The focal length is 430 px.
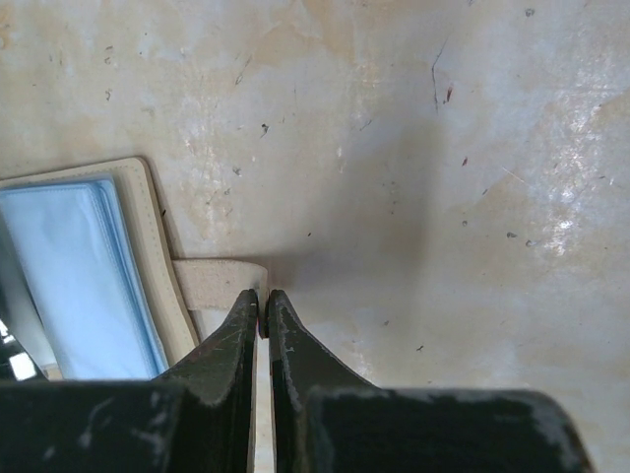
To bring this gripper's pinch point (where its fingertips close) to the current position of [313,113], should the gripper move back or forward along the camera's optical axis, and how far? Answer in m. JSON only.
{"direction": "back", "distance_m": 0.020}

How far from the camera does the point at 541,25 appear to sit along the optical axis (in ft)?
0.347

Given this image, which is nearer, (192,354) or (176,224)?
(192,354)

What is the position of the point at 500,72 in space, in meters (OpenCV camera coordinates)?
(0.047, -0.041, 0.112)

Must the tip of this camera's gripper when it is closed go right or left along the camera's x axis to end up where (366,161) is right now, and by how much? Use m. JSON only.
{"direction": "right", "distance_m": 0.033}

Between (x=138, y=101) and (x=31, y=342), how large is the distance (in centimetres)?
13.0

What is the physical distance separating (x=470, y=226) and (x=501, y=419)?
0.101 m

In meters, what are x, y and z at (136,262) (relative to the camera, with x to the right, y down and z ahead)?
(-0.071, 0.010, 0.162)

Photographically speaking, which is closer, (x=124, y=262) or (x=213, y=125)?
(x=213, y=125)

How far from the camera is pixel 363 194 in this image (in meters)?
0.133

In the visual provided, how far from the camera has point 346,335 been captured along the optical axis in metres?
0.154

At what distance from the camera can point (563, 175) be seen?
0.116 metres

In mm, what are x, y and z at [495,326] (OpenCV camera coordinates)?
(56, 28, 137)

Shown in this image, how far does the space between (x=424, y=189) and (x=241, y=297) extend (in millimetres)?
64

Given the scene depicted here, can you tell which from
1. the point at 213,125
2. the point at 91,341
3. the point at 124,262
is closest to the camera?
the point at 213,125

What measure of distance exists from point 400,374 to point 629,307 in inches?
2.75

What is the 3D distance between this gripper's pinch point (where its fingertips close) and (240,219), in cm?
2.9

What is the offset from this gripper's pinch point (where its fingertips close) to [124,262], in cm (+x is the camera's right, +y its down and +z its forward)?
(-5.7, -1.1, 1.2)

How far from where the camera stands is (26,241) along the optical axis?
170 millimetres

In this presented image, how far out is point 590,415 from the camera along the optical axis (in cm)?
13.9

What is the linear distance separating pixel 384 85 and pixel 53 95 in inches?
4.81

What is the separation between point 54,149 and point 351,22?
124 millimetres

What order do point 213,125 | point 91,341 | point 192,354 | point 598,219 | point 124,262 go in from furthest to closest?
point 91,341
point 124,262
point 213,125
point 598,219
point 192,354

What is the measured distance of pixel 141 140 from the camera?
148 millimetres

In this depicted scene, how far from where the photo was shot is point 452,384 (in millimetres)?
149

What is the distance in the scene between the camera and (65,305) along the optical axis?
0.177m

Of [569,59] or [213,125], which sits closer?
[569,59]
